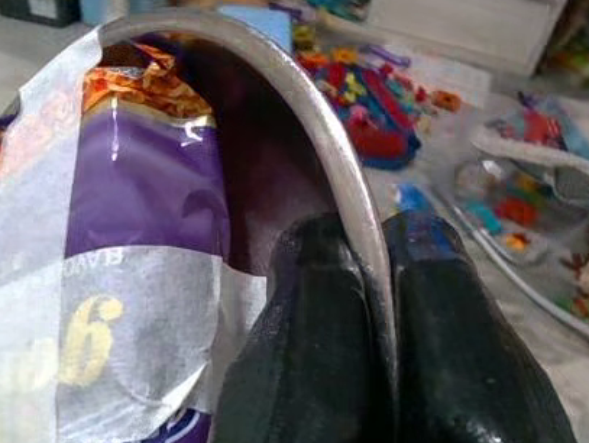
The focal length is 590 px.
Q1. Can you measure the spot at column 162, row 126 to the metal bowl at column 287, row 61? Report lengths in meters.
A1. About 0.038 m

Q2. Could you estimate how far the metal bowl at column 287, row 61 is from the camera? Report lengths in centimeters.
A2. About 9.8 cm

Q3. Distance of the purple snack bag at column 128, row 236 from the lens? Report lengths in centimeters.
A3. About 10.8 cm

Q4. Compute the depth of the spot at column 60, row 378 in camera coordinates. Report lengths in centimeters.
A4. About 10.3 cm

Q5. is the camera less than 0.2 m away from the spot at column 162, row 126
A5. Yes

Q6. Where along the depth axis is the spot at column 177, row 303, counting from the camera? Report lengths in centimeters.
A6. About 10.4 cm

